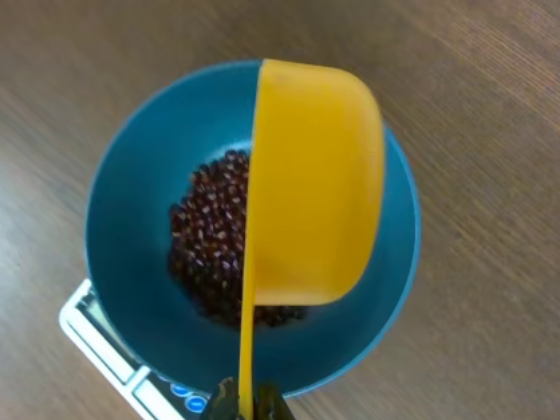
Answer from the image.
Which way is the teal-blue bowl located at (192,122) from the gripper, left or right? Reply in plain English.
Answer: Left, no doubt.
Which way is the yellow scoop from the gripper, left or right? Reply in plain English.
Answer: Right, no doubt.
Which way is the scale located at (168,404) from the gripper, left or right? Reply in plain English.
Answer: Left, no doubt.
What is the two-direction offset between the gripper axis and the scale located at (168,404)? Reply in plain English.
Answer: It's 5.9 cm to the left and 15.6 cm down in the gripper's frame.
